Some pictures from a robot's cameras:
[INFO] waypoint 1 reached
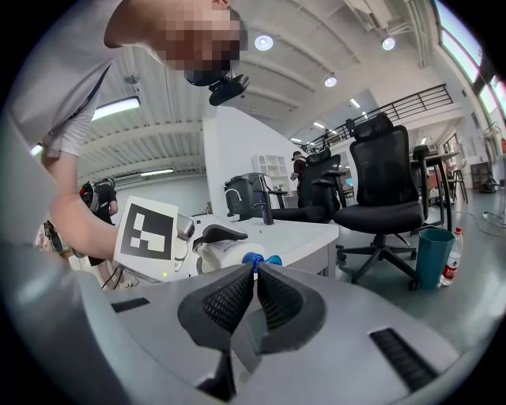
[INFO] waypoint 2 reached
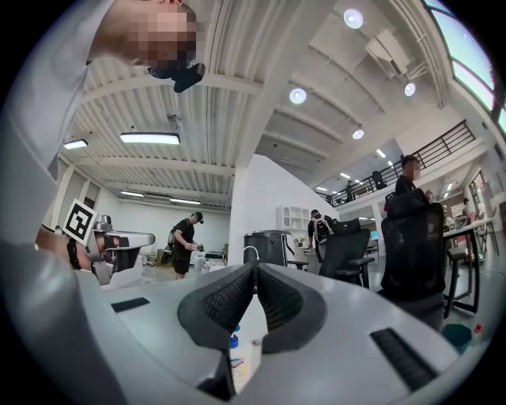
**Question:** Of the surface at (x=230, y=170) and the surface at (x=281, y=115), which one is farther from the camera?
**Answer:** The surface at (x=281, y=115) is the more distant one.

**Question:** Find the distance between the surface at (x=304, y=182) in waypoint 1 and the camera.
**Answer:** Estimated at 1.36 meters.

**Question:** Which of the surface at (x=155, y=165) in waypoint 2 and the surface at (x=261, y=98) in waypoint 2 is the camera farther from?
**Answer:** That would be the surface at (x=155, y=165) in waypoint 2.

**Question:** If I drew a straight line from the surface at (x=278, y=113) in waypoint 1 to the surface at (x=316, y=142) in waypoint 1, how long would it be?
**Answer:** Just about 2.88 meters.

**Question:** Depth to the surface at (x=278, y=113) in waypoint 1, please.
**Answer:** 6.18 meters or so.

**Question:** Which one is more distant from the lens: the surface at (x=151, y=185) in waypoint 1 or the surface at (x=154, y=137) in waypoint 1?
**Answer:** Looks like the surface at (x=151, y=185) in waypoint 1.

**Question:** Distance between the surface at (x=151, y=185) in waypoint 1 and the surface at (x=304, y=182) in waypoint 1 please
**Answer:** Best guess: 5.36 meters.

